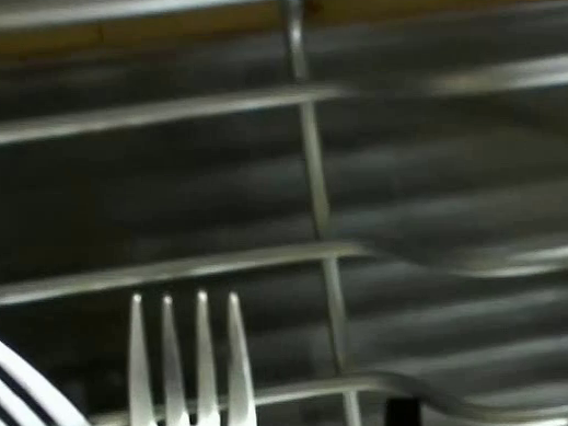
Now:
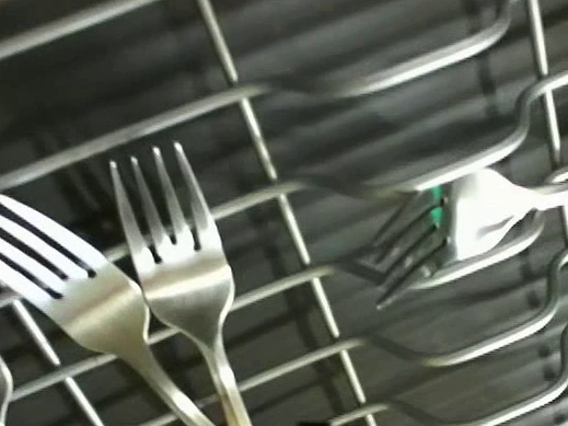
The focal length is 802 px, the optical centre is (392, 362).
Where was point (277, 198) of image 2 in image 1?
[344, 395]
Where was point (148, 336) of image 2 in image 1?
out of view
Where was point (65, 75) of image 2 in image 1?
[106, 180]
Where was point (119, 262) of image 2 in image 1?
out of view
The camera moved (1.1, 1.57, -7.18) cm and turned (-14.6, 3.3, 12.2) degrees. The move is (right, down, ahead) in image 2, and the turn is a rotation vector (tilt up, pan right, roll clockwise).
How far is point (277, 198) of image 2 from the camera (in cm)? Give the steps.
Same point in image 1: (344, 395)
Lens distortion: small
Corrected for the turn = (344, 395) rotated by (14.6, -3.3, -12.2) degrees = (282, 204)
Parallax in y = 204 − 198 = 6 px, too small to triangulate
Depth ≈ 25.2 cm
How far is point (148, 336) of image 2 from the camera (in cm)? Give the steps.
Same point in image 1: out of view, so can't triangulate
Depth ≈ 25.4 cm
